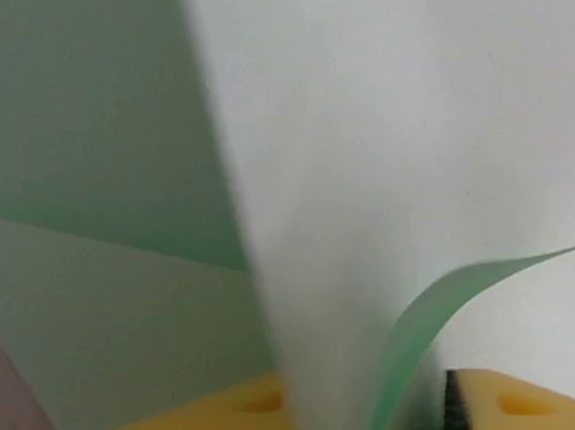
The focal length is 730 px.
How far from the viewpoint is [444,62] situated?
0.116 m

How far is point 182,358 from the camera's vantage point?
10.3 cm

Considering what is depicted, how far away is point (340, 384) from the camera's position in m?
0.091

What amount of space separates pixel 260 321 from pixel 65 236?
29 millimetres

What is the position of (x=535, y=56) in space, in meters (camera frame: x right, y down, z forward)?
(0.042, -0.027, 0.117)

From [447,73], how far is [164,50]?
0.152ft

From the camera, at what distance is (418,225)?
12.0 centimetres

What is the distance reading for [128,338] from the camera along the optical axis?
0.099m

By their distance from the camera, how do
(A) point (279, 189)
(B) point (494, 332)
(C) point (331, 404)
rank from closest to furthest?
(C) point (331, 404) → (A) point (279, 189) → (B) point (494, 332)

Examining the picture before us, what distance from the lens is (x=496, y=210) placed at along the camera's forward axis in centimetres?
12.7

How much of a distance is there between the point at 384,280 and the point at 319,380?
0.101 feet

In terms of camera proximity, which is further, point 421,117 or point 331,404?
point 421,117

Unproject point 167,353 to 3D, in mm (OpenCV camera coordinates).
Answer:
(-15, 18, 102)

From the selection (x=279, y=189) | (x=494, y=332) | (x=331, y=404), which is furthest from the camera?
(x=494, y=332)

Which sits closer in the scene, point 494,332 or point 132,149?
point 132,149

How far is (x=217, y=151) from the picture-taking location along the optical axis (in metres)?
0.102

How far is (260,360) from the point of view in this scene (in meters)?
0.108

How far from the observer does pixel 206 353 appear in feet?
0.342

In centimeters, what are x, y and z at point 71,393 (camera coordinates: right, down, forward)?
(-2.6, 2.2, 9.8)

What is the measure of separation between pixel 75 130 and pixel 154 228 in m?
0.016

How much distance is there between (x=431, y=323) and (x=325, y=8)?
0.051m
